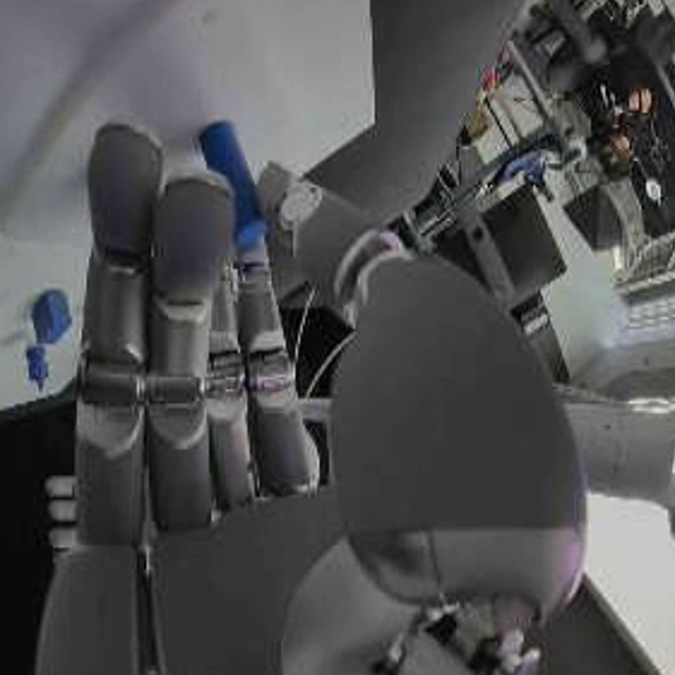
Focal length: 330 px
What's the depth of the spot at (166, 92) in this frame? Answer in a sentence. It's about 8.9 cm away.
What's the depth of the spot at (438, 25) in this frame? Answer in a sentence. It's about 14.8 cm away.
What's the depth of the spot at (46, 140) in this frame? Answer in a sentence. It's about 6.9 cm away.
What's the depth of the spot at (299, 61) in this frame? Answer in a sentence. It's about 11.9 cm away.
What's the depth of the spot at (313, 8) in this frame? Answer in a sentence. It's about 9.7 cm away.
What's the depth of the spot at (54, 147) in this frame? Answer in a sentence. It's about 7.3 cm away.
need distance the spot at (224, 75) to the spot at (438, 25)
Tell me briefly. roughly 13.1 cm
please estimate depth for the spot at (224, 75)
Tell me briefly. Depth: 10.1 cm.
